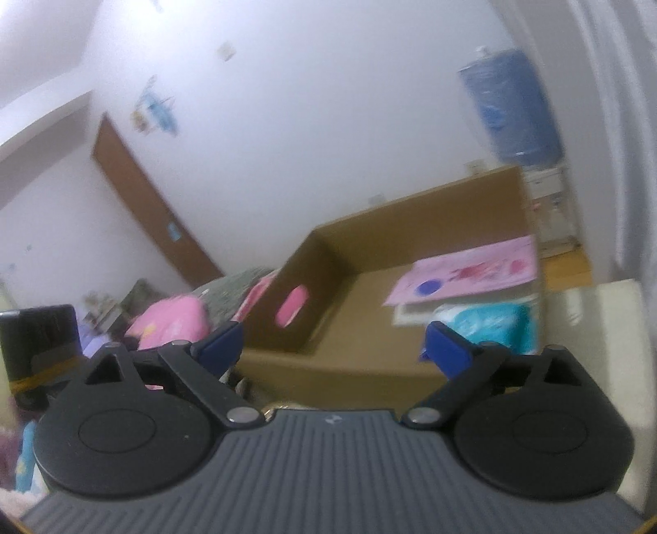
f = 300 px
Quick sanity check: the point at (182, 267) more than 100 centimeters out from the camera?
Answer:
Yes.
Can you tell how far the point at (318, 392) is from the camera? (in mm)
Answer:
It's roughly 317 millimeters from the lens.
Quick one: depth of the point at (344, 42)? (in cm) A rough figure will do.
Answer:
I'd estimate 103 centimeters.
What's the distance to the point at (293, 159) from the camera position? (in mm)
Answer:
Depth: 1527 millimeters.
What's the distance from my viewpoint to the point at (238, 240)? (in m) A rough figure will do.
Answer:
Around 2.14 meters.
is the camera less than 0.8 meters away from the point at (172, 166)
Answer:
No.
